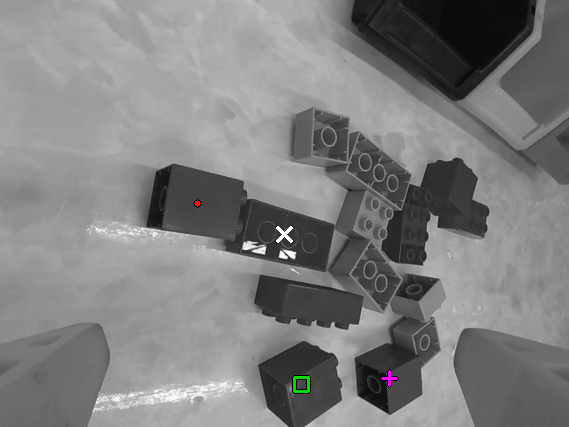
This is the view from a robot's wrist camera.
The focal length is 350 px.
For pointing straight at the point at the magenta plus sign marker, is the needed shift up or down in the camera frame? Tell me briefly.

Needs to go down.

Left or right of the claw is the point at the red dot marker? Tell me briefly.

Should be left.

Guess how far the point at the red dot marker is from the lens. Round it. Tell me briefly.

About 0.17 m from the camera.

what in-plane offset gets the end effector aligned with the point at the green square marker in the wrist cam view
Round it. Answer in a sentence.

Move 0.01 m right and 0.11 m down to align with the point at the green square marker.

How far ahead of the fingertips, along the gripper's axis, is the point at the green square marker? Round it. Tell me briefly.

0.07 m in the pointing direction.

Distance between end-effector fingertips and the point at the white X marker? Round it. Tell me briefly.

I estimate 0.12 m.

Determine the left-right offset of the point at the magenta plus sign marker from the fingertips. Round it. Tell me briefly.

Close to 0.08 m right.

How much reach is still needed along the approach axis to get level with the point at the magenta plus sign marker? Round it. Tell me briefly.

0.10 m from the fingertips.

